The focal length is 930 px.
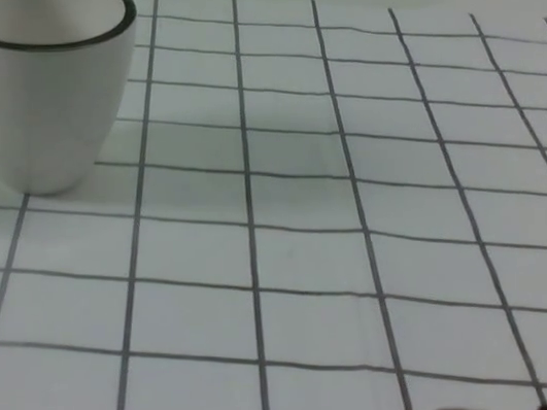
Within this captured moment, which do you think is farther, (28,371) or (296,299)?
(296,299)

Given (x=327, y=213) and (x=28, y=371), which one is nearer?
(x=28, y=371)

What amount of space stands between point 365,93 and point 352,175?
84mm

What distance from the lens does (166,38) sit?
1.734 ft

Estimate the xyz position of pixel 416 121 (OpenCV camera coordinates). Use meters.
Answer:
(0.072, -0.042, 0.485)

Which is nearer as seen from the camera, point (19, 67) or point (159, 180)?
point (19, 67)

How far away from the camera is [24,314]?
0.330 metres

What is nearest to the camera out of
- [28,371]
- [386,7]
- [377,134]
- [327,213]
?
[28,371]

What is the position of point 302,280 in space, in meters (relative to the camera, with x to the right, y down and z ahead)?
(0.011, 0.030, 0.367)

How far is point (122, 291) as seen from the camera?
34.8 cm

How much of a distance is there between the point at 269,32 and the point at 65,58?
23.2cm

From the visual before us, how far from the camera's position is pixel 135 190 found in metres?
0.404

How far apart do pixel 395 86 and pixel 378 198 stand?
0.111 meters

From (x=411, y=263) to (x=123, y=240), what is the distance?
11.7 centimetres

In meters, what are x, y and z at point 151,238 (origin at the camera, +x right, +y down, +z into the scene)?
(-0.049, 0.014, 0.376)

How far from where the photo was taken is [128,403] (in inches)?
11.88

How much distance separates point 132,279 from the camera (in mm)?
353

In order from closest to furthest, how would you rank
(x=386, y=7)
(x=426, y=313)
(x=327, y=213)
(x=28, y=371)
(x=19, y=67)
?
(x=28, y=371) → (x=19, y=67) → (x=426, y=313) → (x=327, y=213) → (x=386, y=7)

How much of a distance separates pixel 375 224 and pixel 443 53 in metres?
0.186

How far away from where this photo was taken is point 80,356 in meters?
0.316

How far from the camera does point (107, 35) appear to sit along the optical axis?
13.73 inches

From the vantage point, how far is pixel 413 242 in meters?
0.398

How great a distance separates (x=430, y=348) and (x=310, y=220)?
8.3cm
